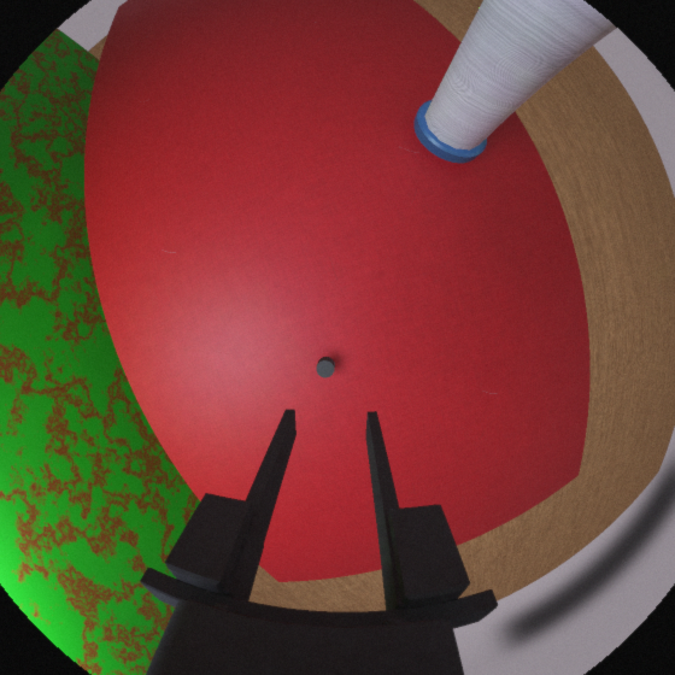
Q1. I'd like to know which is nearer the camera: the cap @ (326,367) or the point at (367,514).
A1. cap @ (326,367)

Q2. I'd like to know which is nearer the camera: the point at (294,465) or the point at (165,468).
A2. point at (294,465)

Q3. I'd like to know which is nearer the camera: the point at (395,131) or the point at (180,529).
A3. point at (395,131)

